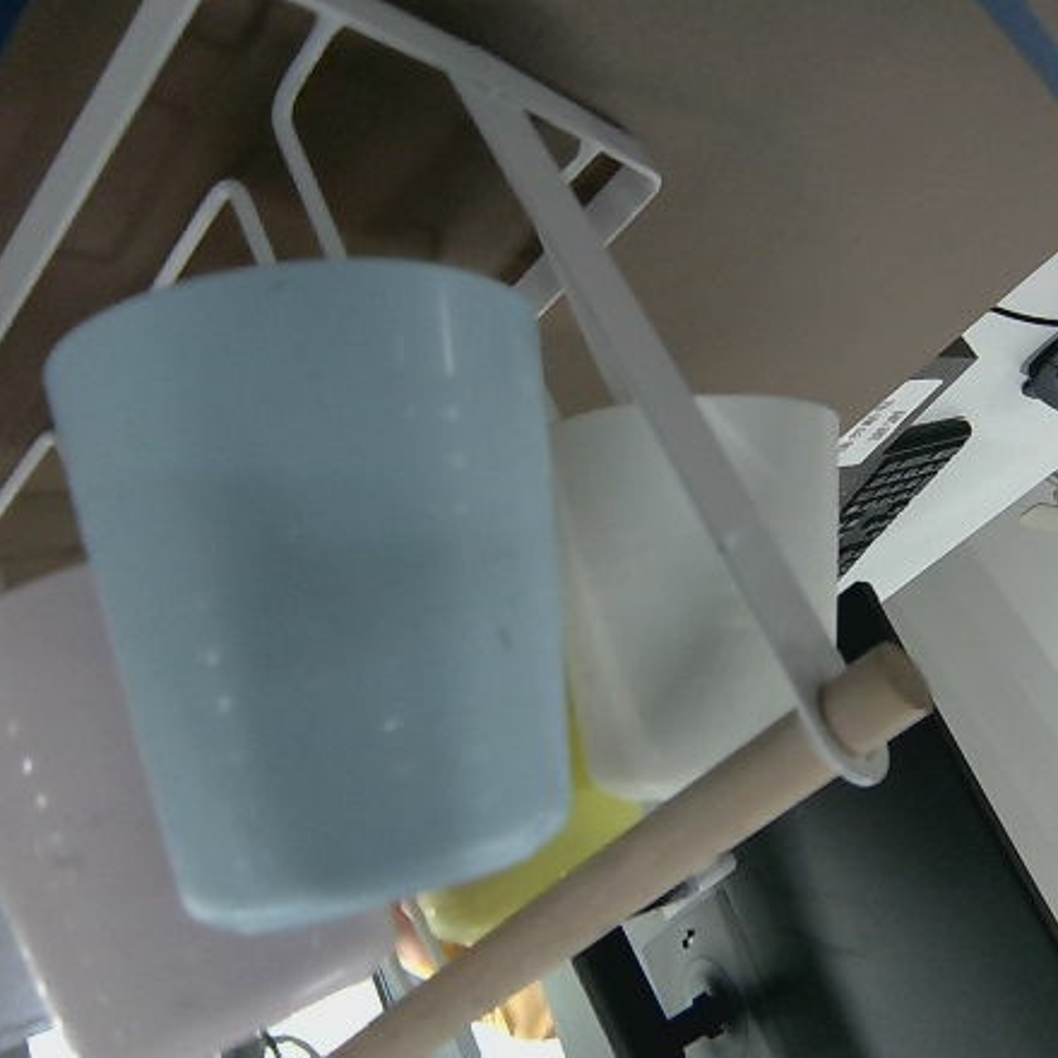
Tell me how wide the blue cup is.
(a) 0.285 metres (b) 0.067 metres (c) 0.138 metres (d) 0.588 metres
Answer: b
